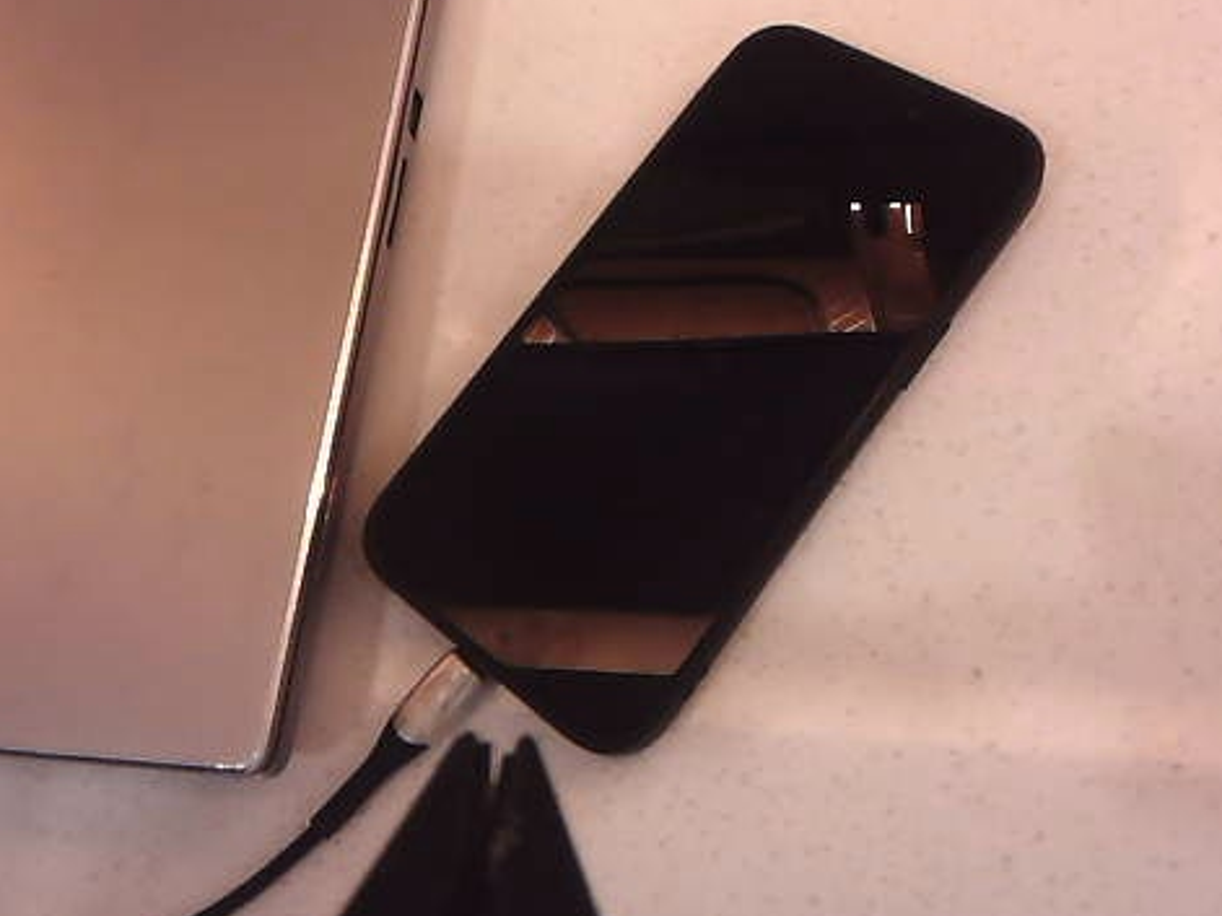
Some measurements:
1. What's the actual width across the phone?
0.081 m.
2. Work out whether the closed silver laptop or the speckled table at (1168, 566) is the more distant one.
The closed silver laptop.
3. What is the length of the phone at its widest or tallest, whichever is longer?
0.164 m.
